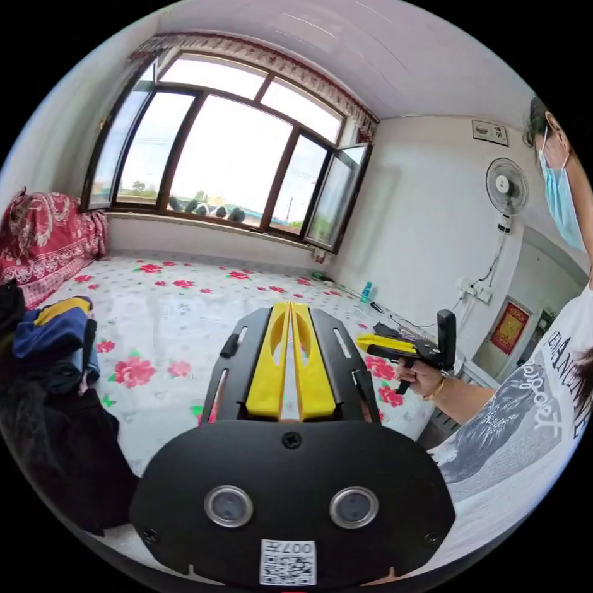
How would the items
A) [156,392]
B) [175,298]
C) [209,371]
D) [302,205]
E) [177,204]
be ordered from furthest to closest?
[302,205]
[177,204]
[175,298]
[209,371]
[156,392]

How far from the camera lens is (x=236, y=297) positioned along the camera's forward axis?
1.172m

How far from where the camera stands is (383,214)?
6.337 feet

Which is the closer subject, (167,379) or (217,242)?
(167,379)

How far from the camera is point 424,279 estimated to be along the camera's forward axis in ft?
5.392

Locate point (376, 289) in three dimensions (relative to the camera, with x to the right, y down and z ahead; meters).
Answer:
(1.005, -0.096, 2.087)

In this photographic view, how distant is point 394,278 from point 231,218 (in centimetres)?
205.7

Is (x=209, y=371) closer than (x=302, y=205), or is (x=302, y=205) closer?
(x=209, y=371)

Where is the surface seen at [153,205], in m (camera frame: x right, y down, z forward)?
(-1.540, -0.999, 1.402)

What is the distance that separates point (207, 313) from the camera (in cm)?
87.9

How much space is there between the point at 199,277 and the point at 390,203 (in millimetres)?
2236

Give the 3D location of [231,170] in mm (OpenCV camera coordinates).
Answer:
(-743, -1460, 1673)

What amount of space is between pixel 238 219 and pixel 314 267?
1220mm

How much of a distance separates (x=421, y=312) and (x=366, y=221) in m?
1.325

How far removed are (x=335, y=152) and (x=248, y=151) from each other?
4.296 feet

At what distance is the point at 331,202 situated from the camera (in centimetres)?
228.7

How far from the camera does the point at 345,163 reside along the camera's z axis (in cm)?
209.8

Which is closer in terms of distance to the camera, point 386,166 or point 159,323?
point 159,323

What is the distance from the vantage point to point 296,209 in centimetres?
227.2

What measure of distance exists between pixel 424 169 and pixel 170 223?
112.23 inches

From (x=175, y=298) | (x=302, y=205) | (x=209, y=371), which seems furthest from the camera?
(x=302, y=205)

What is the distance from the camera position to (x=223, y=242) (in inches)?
69.74

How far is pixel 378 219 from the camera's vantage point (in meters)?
1.983
